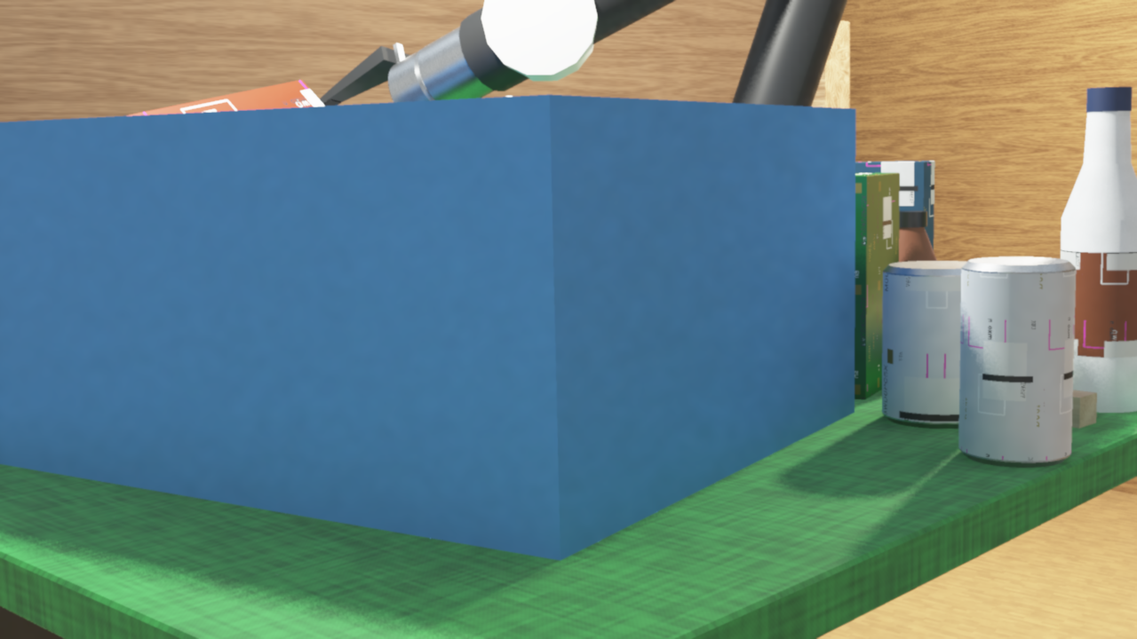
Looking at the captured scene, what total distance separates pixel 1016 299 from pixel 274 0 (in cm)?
320.7

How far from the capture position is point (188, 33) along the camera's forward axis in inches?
138.85

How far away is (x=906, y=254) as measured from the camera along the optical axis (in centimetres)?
111.5

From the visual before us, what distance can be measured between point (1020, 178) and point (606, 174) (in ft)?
13.492

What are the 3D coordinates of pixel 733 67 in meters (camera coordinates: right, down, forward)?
(0.592, -0.905, 4.745)

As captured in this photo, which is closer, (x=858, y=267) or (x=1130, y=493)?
(x=858, y=267)

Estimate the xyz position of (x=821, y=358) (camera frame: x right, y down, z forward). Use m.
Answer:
(0.173, 0.026, 0.906)

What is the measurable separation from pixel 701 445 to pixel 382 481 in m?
0.186

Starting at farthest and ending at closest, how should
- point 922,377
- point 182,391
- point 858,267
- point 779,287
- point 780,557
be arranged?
point 858,267 → point 922,377 → point 779,287 → point 182,391 → point 780,557

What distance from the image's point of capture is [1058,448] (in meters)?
0.790

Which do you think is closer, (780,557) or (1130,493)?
(780,557)

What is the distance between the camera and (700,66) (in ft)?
15.251

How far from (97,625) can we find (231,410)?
170 mm

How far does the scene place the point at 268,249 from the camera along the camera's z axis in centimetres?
71.0

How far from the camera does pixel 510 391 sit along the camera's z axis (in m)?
0.635

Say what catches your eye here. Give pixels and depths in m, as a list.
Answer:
- can [921, 343]: 0.898 m

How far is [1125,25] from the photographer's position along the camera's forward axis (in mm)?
4108

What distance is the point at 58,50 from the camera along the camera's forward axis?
3.327 meters
